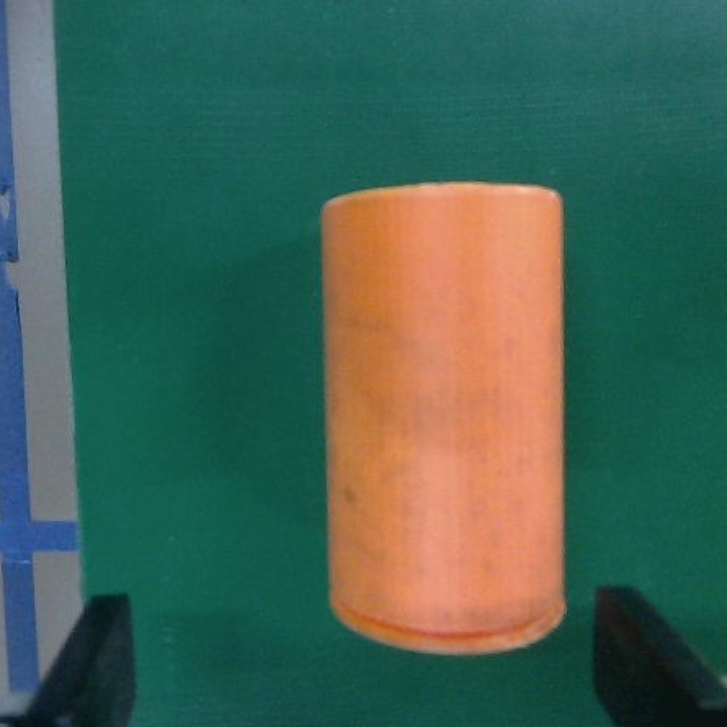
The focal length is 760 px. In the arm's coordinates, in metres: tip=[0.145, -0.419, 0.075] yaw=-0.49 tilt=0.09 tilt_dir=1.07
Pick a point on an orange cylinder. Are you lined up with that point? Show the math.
Orange cylinder: pixel (441, 273)
Where the gripper would land: (358, 608)
Error right in the picture ≈ 0.014 m
Error up in the picture ≈ 0.069 m
Picture right, in the arm's axes = (cos(yaw), sin(yaw)) = (cos(-0.49), sin(-0.49)) = (0.882, -0.471)
Picture up, in the arm's axes = (-sin(yaw), cos(yaw)) = (0.471, 0.882)
Move = error right × picture right + error up × picture up = 0.014 × (0.882, -0.471) + 0.069 × (0.471, 0.882) = (0.045, 0.054) m
New position = tip + move = (0.145, -0.419) + (0.045, 0.054) = (0.190, -0.365) m
Length of the move = √(0.045² + 0.054²) = 0.070 m
Lined up (within 0.02 m)? 0.070 ≥ 0.02, so no
